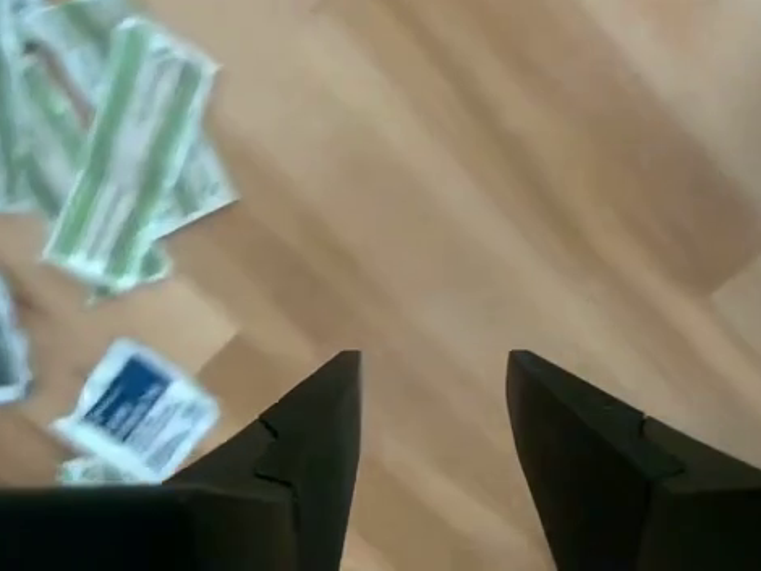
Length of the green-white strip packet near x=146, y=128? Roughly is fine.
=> 0.09 m
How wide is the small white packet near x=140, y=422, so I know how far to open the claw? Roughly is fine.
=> 0.05 m
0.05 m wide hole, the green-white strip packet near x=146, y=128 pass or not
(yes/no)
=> yes
